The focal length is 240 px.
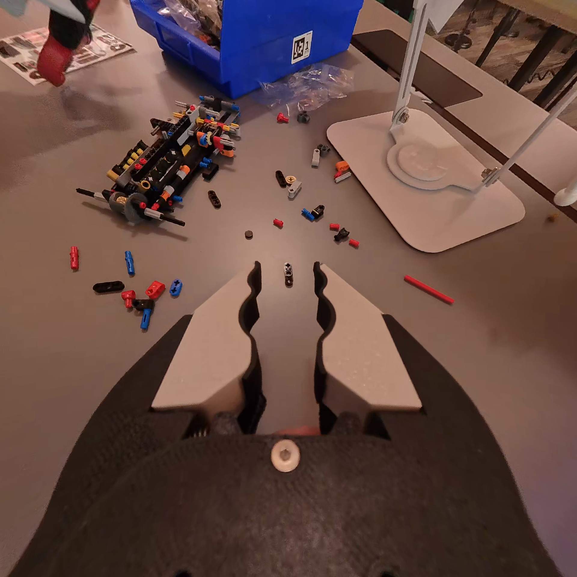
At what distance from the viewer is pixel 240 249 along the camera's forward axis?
0.238m

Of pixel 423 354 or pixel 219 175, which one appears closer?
pixel 423 354

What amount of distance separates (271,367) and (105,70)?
490 mm

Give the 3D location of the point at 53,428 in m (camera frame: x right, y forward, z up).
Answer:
(-0.160, 0.165, -0.095)

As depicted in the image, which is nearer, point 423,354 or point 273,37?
point 423,354

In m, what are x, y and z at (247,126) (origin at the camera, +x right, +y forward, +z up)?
(-0.055, 0.323, 0.216)

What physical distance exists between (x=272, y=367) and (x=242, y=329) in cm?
11.6

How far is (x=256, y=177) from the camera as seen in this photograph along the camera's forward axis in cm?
28.3

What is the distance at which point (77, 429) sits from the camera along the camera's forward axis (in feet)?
0.543

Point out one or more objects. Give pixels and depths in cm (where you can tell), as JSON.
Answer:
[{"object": "small black connector", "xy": [288, 274], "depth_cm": 22.7}, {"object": "bin", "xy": [281, 37], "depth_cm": 32.7}, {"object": "crumpled clear bag", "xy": [306, 84]}, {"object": "model", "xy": [168, 165], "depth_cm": 24.2}, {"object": "red axle", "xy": [428, 289], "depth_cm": 22.7}, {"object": "printed sheet", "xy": [103, 44], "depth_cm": 38.8}]

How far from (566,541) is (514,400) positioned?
83 millimetres

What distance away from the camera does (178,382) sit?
68mm

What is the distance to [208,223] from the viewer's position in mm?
249

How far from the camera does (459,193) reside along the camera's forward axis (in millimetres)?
287

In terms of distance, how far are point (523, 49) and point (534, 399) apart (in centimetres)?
376.5

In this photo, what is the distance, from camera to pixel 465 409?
62mm

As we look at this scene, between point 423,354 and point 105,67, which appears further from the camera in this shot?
point 105,67

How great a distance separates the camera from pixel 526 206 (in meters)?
0.290
